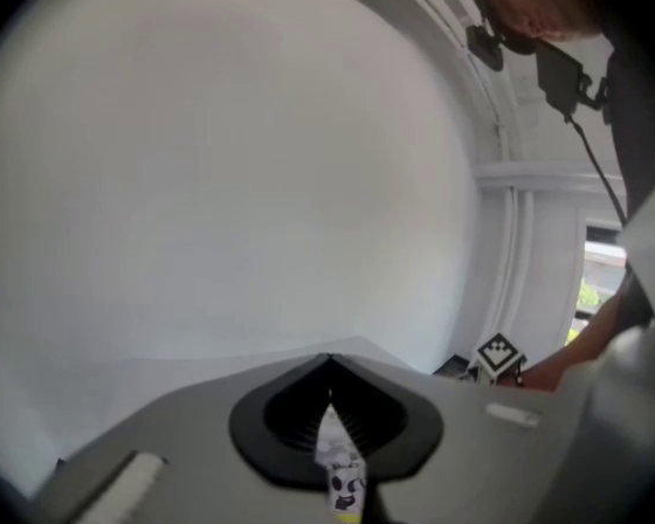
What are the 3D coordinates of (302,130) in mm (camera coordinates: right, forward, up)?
(-68, 430, 367)

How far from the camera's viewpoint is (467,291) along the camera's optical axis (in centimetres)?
140.2

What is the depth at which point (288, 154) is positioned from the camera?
423 mm

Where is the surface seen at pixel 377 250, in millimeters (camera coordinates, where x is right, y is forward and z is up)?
(191, 664, 44)

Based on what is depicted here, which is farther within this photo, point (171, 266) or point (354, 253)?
point (354, 253)

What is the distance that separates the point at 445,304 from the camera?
3.697 ft

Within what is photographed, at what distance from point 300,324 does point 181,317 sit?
1.076 feet

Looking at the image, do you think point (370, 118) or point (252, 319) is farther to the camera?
point (370, 118)

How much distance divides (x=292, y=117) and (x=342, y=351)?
73.9 centimetres

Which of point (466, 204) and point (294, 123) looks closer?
point (294, 123)

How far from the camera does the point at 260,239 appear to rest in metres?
0.419

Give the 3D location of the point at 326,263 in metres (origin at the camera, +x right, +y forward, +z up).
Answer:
(-0.002, 0.545, -0.005)

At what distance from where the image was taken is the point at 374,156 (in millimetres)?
588

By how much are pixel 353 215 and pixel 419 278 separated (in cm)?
54.7

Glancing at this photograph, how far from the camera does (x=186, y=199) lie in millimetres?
310

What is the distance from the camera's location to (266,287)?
44.5cm

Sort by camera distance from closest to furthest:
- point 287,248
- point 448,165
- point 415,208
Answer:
point 287,248, point 415,208, point 448,165

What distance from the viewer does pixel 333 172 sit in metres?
0.507

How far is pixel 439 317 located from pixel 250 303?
48.74 inches

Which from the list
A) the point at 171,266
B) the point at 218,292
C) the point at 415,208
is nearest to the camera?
the point at 171,266

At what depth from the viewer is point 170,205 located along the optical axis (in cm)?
29.2

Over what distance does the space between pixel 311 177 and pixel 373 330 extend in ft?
2.113

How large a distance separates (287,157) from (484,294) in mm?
2011
